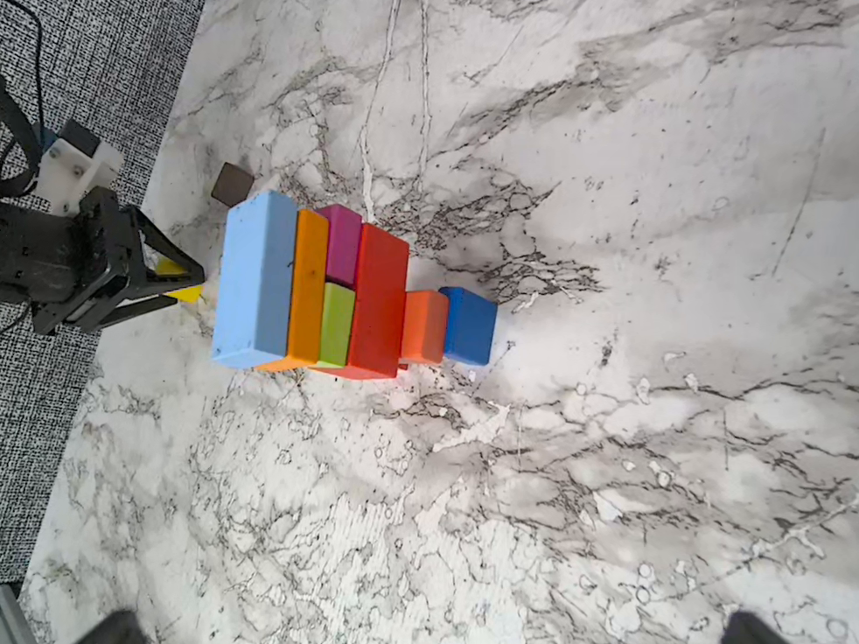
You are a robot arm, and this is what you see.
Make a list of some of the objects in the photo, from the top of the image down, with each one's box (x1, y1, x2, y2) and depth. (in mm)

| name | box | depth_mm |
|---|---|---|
| light blue block | [212, 192, 297, 369] | 218 |
| purple block | [318, 205, 362, 289] | 247 |
| orange block | [257, 210, 329, 371] | 236 |
| red block | [328, 225, 409, 380] | 253 |
| green block | [315, 283, 355, 368] | 238 |
| blue cube | [440, 287, 497, 367] | 276 |
| orange block | [401, 290, 449, 365] | 259 |

